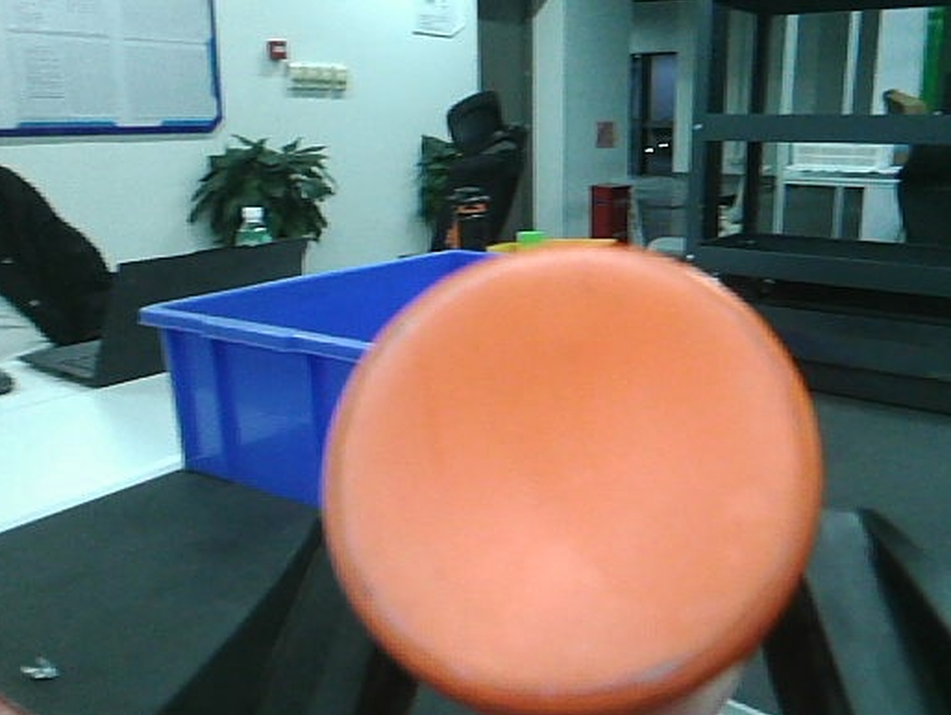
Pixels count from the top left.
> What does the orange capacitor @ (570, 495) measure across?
0.048 m
